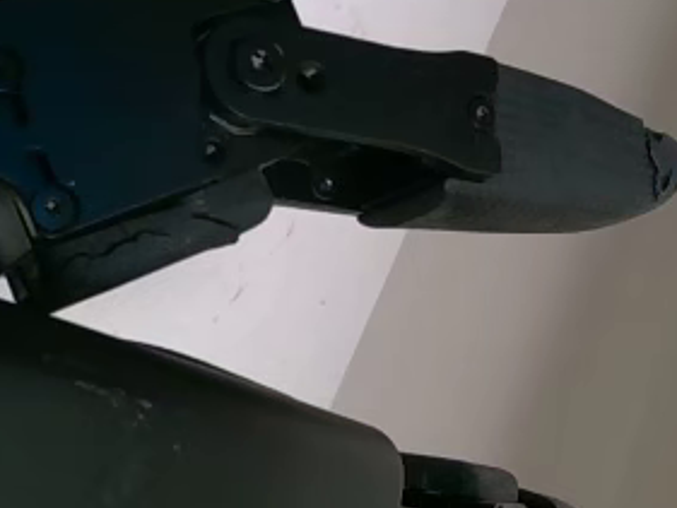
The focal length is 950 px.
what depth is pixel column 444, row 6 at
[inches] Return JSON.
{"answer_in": 24.7}
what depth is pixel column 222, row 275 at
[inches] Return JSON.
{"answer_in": 17.4}
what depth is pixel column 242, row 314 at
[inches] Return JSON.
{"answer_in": 18.6}
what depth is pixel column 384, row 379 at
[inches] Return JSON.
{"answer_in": 25.9}
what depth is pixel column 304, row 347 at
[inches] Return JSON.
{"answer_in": 22.3}
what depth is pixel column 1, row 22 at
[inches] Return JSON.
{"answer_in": 3.0}
